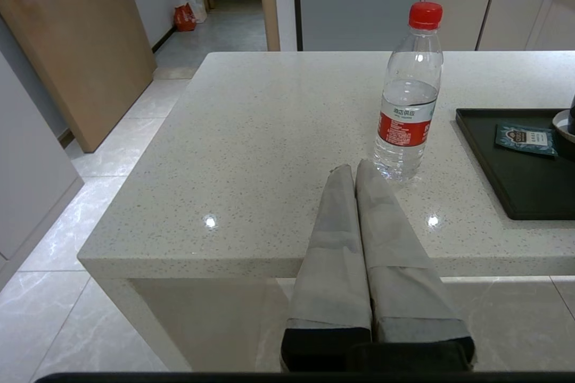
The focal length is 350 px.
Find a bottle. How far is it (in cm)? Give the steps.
Pixel: (408, 96)
Endpoints: (383, 86), (437, 96)
Size in pixels = sqrt((437 - 383)^2 + (96 - 86)^2) = 55 px
Actual size ≈ 6.2 cm
Distance = focal length * actual size / size in pixels = 350 * 6.2 / 55 = 39.5 cm
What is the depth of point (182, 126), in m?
0.566
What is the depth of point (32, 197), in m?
1.380
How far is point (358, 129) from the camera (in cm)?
55.4
